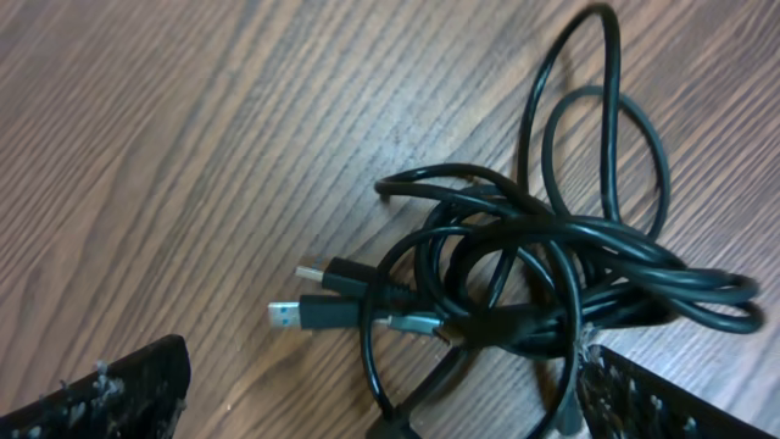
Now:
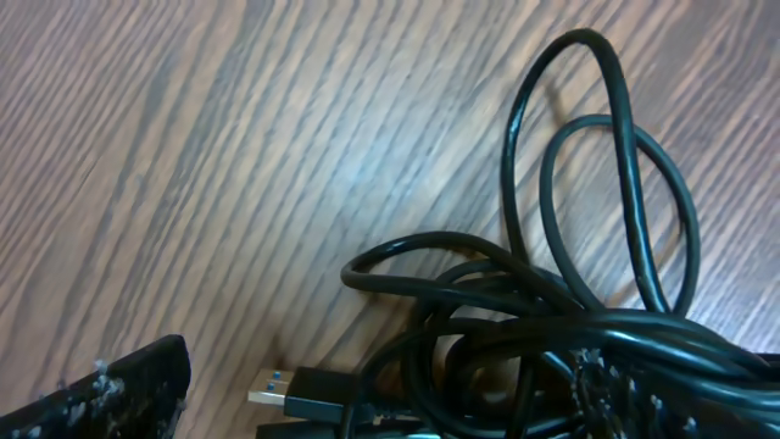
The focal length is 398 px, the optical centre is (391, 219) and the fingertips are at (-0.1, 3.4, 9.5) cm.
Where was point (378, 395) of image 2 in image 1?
[392, 283]
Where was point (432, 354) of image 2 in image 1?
[439, 251]
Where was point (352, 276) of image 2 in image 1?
[386, 184]
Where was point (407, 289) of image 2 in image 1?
[428, 193]
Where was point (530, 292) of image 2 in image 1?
[522, 208]
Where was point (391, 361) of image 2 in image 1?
[408, 251]
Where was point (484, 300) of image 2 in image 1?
[483, 205]
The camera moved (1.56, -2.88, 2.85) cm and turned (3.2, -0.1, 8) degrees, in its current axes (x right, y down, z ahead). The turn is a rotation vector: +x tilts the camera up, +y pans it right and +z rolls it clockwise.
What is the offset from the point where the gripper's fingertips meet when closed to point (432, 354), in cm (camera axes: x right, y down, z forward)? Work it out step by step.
Same point in image 1: (439, 251)
Lens distortion: small
With the camera's turn undone = (439, 251) rotated by (-3.2, 0.1, -8) degrees = (446, 266)
Disparity in y = 266 - 354 = -88 px
Pixels from centre = 266 - 219 = 47 px
Depth = (focal length · move down - pixels from centre · move ahead) / disparity = (398 · (-2.88) - 47 · 2.85) / (-88) = (-1146.24 - 133.95) / (-88) = -1280.19 / (-88) = 14.5 cm
Right of the camera = (x - centre x) · depth / focal length = (432 - 391) · 14.5 / 398 = 1.5 cm
Down from the camera = (y - centre y) · depth / focal length = (354 - 219) · 14.5 / 398 = 4.9 cm
Offset = (right, down, depth) - fingertips = (1.5, 4.9, 14.5) - (-0.1, 3.4, 9.5) = (1.6, 1.5, 5.0) cm
Between the fingers? no
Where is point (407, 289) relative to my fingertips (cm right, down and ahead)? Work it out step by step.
Same point in image 1: (428, 193)
Lens distortion: small
With the camera's turn undone = (428, 193) rotated by (-3.2, 0.1, -8) degrees = (426, 210)
Disparity in y = 210 - 289 = -79 px
Pixels from centre = 210 - 219 = -9 px
Depth = (focal length · move down - pixels from centre · move ahead) / disparity = (398 · (-2.88) - (-9) · 2.85) / (-79) = (-1146.24 - (-25.65)) / (-79) = -1120.59 / (-79) = 14.2 cm
Right of the camera = (x - centre x) · depth / focal length = (407 - 391) · 14.2 / 398 = 0.6 cm
Down from the camera = (y - centre y) · depth / focal length = (289 - 219) · 14.2 / 398 = 2.5 cm
Offset = (right, down, depth) - fingertips = (0.6, 2.5, 14.2) - (-0.1, 3.4, 9.5) = (0.7, -0.9, 4.7) cm
Between the fingers? no
